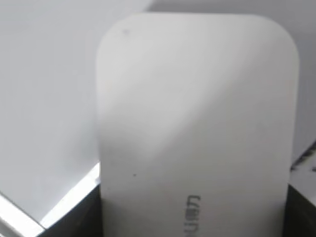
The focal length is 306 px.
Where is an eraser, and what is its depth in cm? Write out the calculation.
Pixel: (192, 125)
Opposite edges: (100, 156), (291, 156)
Size in pixels = 291 - 100 = 191 px
Real size ≈ 6.0 cm
Depth = focal length × real size / size in pixels = 306 × 6.0 / 191 = 9.6 cm
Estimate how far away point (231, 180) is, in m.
0.097
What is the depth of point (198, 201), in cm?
9.8
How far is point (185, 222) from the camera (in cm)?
10.0
